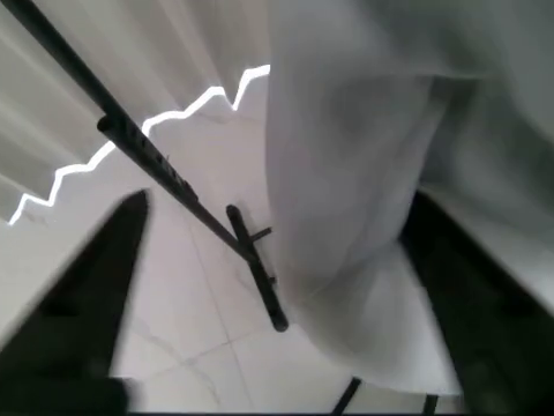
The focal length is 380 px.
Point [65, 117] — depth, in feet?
About 3.8 feet
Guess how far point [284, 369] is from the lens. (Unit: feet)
About 3.4 feet
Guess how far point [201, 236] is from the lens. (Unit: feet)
About 4.0 feet
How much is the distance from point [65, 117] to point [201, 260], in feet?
About 2.1 feet
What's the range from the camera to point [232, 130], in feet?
About 4.5 feet
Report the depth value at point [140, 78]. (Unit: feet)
About 4.0 feet
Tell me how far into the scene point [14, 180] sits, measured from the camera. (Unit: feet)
About 4.1 feet
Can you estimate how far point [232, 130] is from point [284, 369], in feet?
About 2.7 feet
